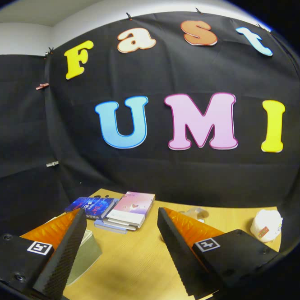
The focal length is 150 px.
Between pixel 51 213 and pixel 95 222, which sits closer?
pixel 95 222

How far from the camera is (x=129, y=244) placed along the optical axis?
0.483 metres

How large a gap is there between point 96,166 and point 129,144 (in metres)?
0.332

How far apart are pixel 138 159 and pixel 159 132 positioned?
221 mm

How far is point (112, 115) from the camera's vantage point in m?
0.856

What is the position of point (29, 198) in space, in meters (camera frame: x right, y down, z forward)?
(-0.926, 0.445, 0.817)

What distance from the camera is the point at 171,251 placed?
0.094 m

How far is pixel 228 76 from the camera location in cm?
60.1

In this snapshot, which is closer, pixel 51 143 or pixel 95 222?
pixel 95 222

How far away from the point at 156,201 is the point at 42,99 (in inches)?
52.23

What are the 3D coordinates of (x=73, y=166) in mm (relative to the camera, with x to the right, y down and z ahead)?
(-614, 160, 1071)

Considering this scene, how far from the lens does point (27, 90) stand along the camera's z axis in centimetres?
84.9

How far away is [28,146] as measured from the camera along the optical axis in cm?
87.8

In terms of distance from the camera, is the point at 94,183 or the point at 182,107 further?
the point at 94,183

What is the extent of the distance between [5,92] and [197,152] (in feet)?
4.859

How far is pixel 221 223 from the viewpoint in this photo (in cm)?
53.9

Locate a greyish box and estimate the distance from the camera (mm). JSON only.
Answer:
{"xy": [87, 253], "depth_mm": 333}

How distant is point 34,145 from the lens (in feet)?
3.060
